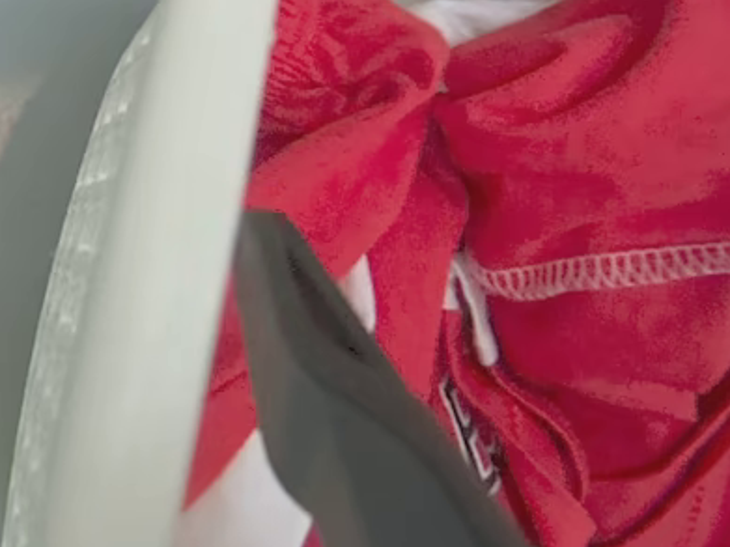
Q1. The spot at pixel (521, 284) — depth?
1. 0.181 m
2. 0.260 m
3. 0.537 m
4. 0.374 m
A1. 1

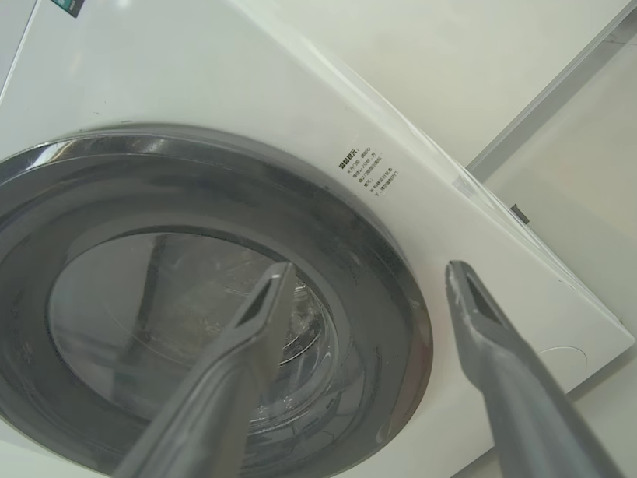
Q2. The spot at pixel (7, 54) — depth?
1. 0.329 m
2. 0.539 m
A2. 1

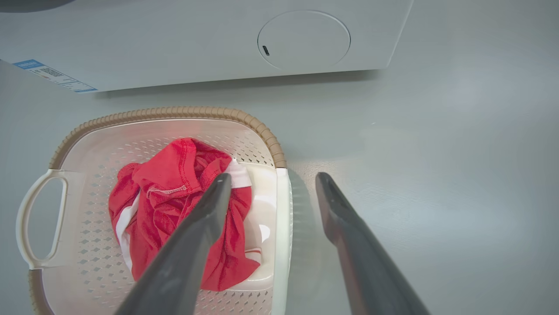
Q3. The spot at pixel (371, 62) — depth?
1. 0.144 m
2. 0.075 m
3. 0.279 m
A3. 3

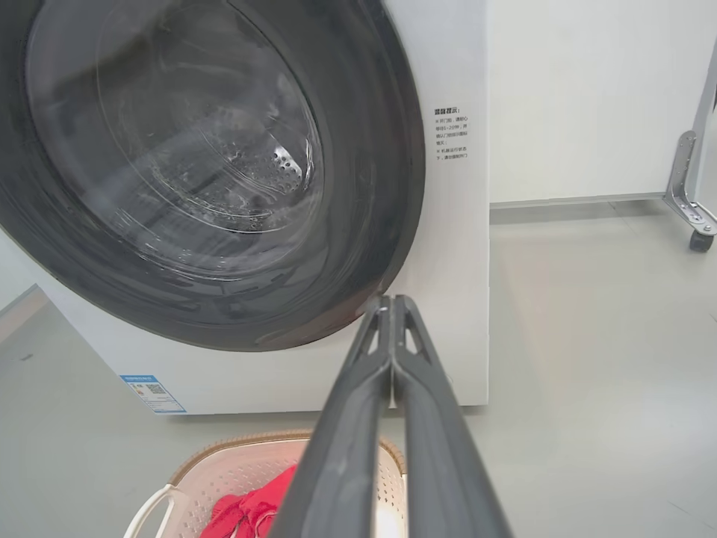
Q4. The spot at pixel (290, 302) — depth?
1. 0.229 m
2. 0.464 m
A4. 2

